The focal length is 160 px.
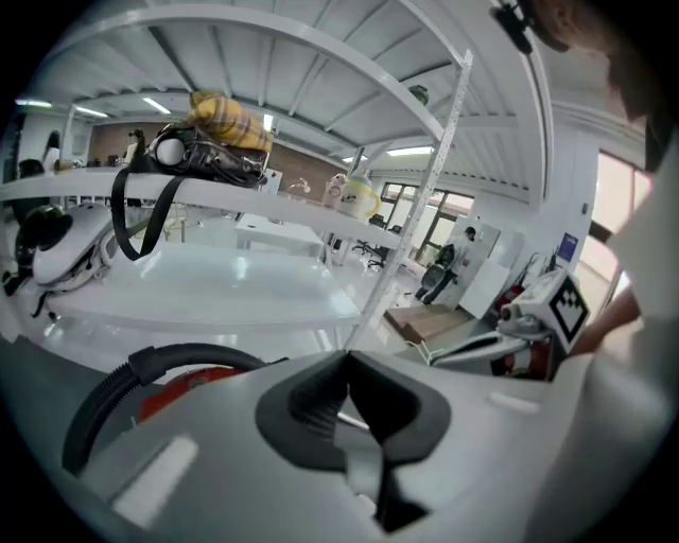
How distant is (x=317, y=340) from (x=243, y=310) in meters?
0.73

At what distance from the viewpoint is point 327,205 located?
0.71 m

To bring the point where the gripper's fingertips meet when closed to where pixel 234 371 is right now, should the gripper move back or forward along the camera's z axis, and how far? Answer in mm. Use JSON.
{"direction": "forward", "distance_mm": 138}

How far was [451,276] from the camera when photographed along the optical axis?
8.038 ft

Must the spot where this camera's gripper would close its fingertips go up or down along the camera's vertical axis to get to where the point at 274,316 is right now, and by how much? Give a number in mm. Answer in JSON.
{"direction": "down", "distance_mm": 97}

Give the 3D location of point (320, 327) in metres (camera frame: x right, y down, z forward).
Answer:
(-0.084, 0.211, 0.591)

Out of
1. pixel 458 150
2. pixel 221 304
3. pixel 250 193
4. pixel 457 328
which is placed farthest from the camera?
pixel 458 150

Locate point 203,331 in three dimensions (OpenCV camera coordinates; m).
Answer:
(-0.414, 0.176, 0.369)

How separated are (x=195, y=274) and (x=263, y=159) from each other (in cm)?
52.7

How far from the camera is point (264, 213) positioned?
319 millimetres

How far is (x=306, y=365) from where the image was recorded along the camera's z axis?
81 mm

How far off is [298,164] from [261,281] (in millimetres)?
5425

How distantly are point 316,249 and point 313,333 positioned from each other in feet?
2.05

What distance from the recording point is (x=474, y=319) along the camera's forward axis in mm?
2255

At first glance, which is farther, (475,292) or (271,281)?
(475,292)

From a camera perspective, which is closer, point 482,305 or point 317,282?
point 317,282

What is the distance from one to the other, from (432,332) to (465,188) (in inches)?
143.98

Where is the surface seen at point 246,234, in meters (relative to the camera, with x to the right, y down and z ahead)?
(-0.598, -0.234, 0.894)

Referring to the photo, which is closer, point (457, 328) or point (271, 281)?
point (271, 281)

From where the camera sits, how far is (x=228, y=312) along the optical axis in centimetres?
44.6

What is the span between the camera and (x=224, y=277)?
1.908ft

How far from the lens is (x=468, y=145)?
189.0 centimetres

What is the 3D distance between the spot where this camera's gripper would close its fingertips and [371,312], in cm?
61.1

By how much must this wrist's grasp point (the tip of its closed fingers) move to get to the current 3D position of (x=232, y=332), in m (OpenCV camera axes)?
(-0.347, 0.133, 0.310)

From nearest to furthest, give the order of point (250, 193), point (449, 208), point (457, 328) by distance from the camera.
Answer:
point (250, 193) → point (457, 328) → point (449, 208)

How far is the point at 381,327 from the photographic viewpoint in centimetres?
178.5

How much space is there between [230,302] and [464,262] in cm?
351.5
